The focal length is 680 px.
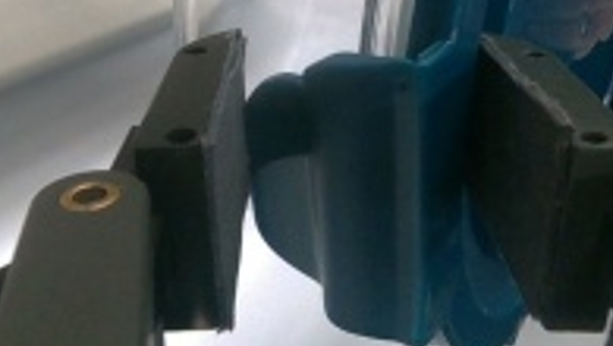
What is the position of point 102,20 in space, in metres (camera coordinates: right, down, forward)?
(-0.100, -0.075, 0.328)

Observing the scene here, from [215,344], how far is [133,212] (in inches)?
8.86

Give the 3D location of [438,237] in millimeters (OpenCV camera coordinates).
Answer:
(23, 11, 119)

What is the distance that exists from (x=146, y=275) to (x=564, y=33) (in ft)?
0.451

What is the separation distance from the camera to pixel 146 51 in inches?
13.86

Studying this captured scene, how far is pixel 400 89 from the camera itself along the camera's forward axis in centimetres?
9.9

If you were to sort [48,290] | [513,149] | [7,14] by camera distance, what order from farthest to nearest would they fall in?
[7,14] → [513,149] → [48,290]

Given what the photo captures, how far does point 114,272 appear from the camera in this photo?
0.216 feet

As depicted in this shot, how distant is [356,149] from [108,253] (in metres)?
0.048

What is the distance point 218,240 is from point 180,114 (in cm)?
1.7

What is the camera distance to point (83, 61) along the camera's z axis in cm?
32.9

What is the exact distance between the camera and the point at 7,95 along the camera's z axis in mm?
299

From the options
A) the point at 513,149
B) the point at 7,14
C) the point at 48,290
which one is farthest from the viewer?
the point at 7,14

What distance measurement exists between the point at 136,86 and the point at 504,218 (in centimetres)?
26.6

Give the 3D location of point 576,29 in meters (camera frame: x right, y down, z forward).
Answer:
(0.070, -0.037, 0.172)

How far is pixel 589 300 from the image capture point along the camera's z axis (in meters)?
0.090

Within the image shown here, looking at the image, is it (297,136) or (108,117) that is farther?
(108,117)

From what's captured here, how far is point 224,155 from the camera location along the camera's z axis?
0.297ft

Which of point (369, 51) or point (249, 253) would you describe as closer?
point (369, 51)

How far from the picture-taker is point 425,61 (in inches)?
3.92

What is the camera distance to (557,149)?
0.084 m
